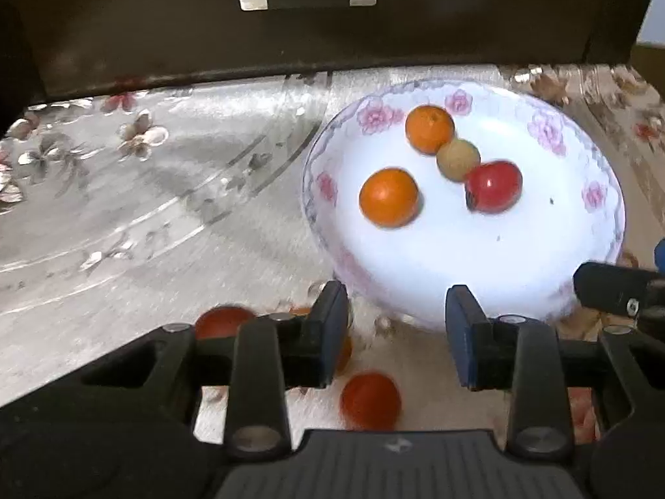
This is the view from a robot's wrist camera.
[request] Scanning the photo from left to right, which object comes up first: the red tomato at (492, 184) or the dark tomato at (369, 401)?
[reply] The dark tomato
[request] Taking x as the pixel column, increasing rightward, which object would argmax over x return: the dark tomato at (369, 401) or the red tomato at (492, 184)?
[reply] The red tomato
